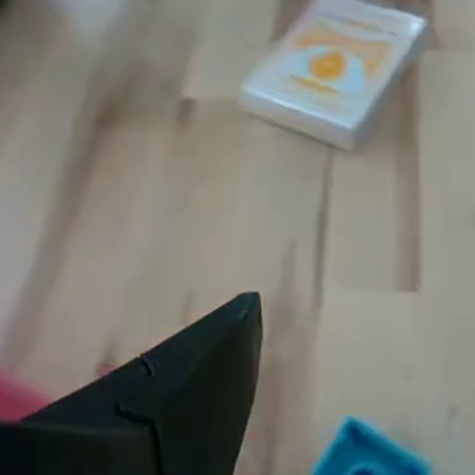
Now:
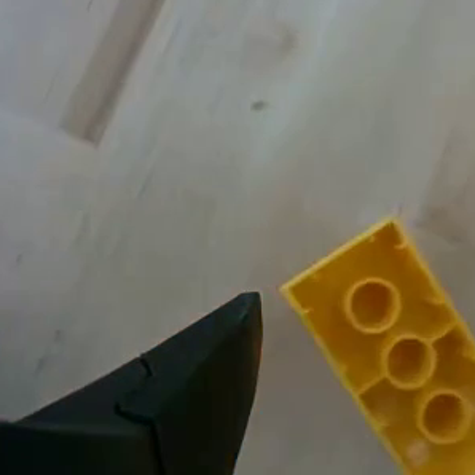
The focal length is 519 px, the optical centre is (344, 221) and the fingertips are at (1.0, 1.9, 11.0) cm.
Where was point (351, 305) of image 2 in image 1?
out of view
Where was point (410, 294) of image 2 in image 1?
out of view
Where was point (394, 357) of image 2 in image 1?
out of view
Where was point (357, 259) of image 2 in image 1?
out of view
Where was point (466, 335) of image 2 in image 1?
out of view
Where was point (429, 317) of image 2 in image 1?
out of view
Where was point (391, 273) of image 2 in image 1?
out of view
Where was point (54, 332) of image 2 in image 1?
[449, 411]
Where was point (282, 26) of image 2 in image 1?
out of view
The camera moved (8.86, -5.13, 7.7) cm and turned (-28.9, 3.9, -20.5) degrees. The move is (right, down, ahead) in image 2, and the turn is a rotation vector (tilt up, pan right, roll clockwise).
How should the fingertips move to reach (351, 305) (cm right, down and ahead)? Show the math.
Same point in image 1: out of view, so can't triangulate
Depth by eye ≈ 11.9 cm
Right of the camera = (x - centre x) × depth / focal length = (351 - 344) × 11.9 / 519 = 0.2 cm
Down from the camera = (y - centre y) × depth / focal length = (305 - 221) × 11.9 / 519 = 1.9 cm
From the fingertips = (right, down, depth) - fingertips = (0.2, 1.9, 11.9) - (1.0, 1.9, 11.0) = (-0.8, 0.0, 0.9) cm
Between the fingers? maybe
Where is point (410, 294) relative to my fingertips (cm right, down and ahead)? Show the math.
Same point in image 1: out of view, so can't triangulate
Depth by eye ≈ 12.2 cm
Right of the camera = (x - centre x) × depth / focal length = (410 - 344) × 12.2 / 519 = 1.6 cm
Down from the camera = (y - centre y) × depth / focal length = (294 - 221) × 12.2 / 519 = 1.7 cm
From the fingertips = (right, down, depth) - fingertips = (1.6, 1.7, 12.2) - (1.0, 1.9, 11.0) = (0.6, -0.2, 1.2) cm
Between the fingers? maybe
